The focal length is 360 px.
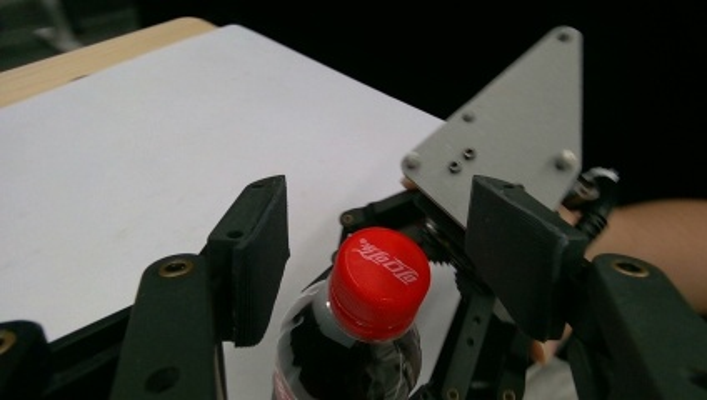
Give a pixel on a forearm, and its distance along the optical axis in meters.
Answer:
(659, 225), 0.284 meters

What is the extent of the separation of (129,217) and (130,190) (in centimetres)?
3.2

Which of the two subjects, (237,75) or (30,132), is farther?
(237,75)

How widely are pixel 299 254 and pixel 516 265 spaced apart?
10.38 inches

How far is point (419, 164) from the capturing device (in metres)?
0.166

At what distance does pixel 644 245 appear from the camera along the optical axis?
276 mm

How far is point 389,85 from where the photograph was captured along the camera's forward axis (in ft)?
2.707

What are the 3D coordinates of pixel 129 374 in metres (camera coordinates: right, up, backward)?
(-0.029, -0.022, -0.046)

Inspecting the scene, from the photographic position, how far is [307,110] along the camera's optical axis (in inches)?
18.63

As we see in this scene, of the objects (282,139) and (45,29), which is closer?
(282,139)

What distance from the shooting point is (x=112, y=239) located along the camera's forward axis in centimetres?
30.3

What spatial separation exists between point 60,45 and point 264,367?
1788 mm

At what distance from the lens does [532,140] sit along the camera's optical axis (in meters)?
0.156

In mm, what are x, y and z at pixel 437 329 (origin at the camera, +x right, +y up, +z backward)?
(72, -111, -312)

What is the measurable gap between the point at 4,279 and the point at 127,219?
8.8 cm

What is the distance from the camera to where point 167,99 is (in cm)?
43.1

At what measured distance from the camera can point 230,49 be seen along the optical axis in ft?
1.739

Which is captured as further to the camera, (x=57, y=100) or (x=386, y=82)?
(x=386, y=82)
